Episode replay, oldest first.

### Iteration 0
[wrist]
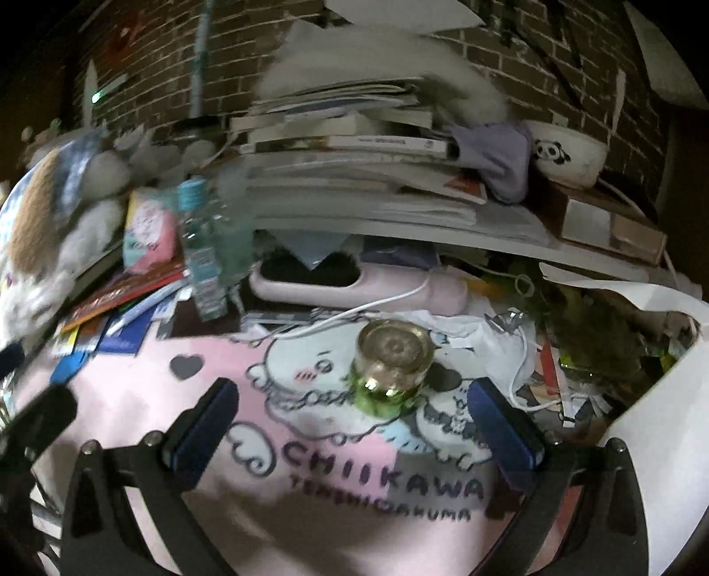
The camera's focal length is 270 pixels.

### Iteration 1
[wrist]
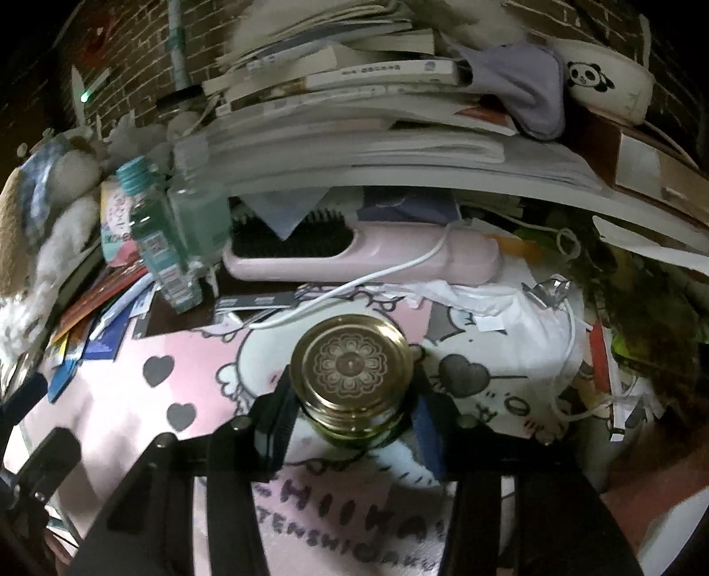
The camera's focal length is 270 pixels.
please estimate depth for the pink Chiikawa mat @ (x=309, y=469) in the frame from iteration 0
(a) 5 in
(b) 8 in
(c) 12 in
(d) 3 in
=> a
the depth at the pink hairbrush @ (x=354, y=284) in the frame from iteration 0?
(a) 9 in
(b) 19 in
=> a
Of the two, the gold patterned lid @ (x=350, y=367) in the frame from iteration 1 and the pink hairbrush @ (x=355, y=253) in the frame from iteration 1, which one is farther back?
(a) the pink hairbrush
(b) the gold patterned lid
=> a
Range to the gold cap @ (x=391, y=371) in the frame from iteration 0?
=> 5 in.
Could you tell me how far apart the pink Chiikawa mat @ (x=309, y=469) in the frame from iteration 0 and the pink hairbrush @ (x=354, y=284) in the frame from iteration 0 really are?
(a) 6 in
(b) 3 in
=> a
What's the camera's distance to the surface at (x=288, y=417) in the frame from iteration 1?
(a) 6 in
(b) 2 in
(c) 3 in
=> c
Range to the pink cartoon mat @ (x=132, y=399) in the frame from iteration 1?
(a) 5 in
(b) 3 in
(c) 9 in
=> a
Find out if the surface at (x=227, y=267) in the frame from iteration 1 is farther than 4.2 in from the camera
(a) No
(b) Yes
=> b
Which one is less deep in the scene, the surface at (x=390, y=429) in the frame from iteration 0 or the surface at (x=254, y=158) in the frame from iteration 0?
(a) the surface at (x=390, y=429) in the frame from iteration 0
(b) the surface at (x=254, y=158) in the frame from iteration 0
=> a
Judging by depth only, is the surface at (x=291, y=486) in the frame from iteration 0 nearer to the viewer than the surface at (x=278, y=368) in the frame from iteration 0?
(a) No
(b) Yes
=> b
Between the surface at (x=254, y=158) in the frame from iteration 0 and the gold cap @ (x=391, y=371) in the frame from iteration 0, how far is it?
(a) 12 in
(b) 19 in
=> a
